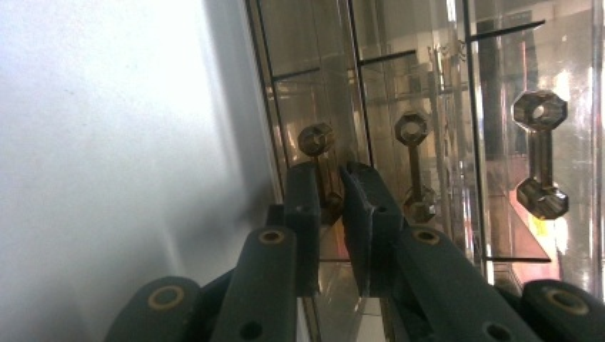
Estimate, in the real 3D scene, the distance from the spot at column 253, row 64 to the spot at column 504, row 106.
Around 6.8 centimetres
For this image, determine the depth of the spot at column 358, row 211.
Around 7.6 centimetres
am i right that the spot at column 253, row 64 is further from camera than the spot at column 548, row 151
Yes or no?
Yes
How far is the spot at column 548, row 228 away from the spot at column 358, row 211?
Around 4.7 centimetres
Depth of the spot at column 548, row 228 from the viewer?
Around 7.6 centimetres
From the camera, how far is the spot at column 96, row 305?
Around 5.9 centimetres
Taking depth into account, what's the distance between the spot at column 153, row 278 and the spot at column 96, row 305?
Around 1.3 centimetres
